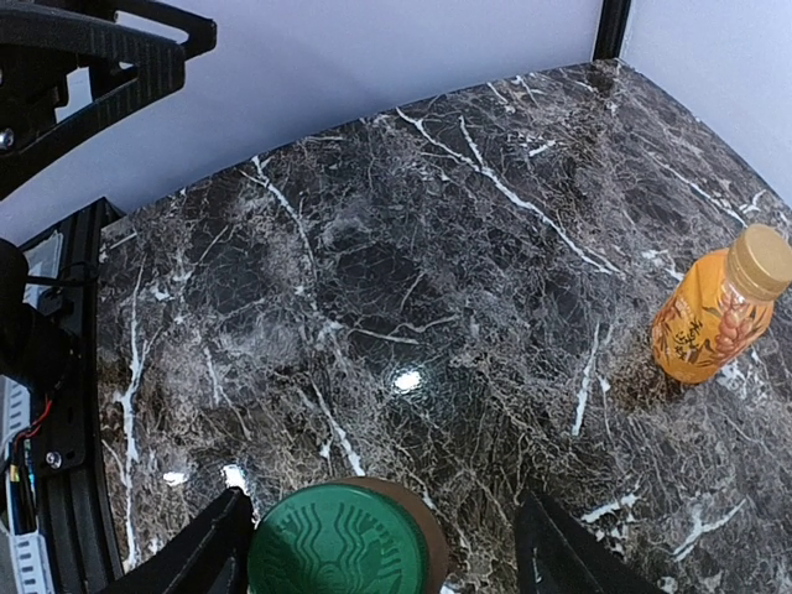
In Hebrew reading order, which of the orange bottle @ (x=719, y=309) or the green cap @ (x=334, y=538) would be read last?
the green cap
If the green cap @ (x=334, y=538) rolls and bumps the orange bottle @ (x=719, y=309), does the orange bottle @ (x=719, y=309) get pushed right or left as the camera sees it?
right
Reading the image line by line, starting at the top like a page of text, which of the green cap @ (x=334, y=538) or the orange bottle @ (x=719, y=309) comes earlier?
the orange bottle
